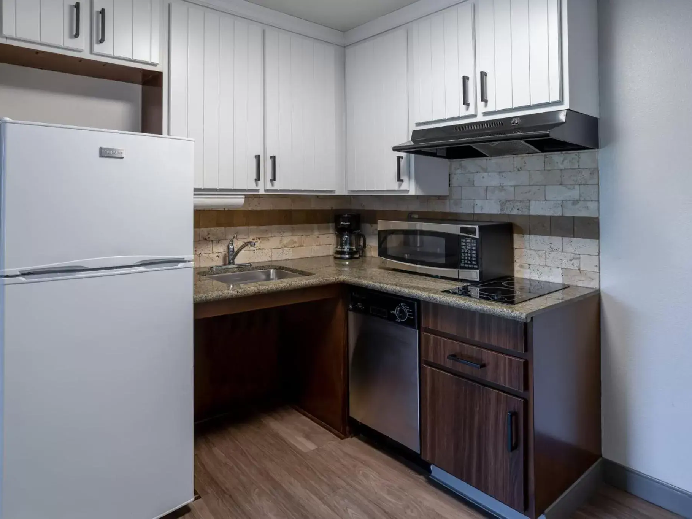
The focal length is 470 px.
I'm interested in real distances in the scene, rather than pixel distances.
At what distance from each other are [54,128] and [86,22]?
0.73 meters

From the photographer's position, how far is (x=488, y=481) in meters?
1.91

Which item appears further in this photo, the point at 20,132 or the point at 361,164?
the point at 361,164

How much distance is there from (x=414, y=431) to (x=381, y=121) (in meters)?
1.68

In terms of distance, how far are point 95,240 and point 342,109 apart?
1822 millimetres

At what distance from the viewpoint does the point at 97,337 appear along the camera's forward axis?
165 centimetres

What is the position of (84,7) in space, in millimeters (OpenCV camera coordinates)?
(-1101, -1064, 1955)

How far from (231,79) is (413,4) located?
1.04m

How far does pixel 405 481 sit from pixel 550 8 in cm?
213

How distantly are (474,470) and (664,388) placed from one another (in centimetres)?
87

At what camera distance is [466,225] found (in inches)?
88.6

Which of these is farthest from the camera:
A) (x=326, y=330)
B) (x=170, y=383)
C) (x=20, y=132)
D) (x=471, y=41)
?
(x=326, y=330)

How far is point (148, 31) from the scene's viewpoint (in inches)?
84.0

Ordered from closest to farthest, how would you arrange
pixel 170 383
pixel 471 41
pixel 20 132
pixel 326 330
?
pixel 20 132 → pixel 170 383 → pixel 471 41 → pixel 326 330

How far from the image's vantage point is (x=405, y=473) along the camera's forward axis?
7.41ft

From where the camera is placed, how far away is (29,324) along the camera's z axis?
151cm

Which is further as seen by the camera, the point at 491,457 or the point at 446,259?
the point at 446,259

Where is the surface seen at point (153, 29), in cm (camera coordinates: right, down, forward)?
(-89, -106, 215)

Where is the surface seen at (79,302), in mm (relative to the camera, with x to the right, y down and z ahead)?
(-923, 149, 1603)

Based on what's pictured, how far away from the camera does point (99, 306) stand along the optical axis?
165 centimetres

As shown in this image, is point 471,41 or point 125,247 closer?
point 125,247

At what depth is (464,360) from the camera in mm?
1962

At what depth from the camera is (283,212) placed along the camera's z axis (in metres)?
3.07
